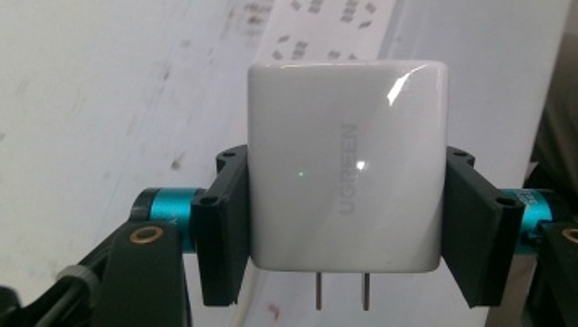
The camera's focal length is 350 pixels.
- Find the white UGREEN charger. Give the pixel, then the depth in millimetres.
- (344,166), 88 mm
